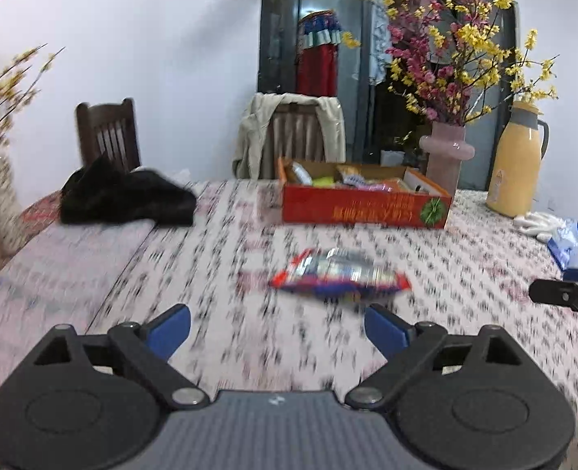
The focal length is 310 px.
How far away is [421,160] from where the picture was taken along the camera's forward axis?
3.688 meters

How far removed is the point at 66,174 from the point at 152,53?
954 millimetres

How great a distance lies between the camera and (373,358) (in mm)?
256

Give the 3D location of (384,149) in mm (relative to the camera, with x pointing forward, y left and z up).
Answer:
(3765, -1265, 1115)

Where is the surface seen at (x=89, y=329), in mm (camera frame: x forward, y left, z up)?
(252, 203, -97)

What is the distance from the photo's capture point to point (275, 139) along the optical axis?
4.672ft

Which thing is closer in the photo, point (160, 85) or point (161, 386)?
point (161, 386)

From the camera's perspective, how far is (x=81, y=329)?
9.40 inches

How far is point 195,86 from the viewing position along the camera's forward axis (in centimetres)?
167.6

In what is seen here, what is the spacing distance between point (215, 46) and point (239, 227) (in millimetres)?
1659

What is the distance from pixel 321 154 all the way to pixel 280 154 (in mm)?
201

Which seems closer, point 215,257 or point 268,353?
point 268,353

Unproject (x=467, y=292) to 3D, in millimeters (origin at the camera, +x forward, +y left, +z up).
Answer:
(353, -238, -76)

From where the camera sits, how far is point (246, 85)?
5.860 feet

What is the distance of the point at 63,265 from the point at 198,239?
20.7 cm

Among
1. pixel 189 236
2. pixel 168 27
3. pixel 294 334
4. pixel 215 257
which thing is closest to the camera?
pixel 294 334

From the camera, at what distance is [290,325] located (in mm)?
295

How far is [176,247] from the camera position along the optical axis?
422mm

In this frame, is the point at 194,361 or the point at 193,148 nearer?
the point at 194,361

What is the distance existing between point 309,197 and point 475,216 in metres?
0.432

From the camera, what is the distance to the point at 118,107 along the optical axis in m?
0.947

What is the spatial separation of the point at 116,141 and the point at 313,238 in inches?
35.26

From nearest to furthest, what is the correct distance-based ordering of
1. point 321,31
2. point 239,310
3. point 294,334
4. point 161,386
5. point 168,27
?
point 161,386, point 294,334, point 239,310, point 321,31, point 168,27
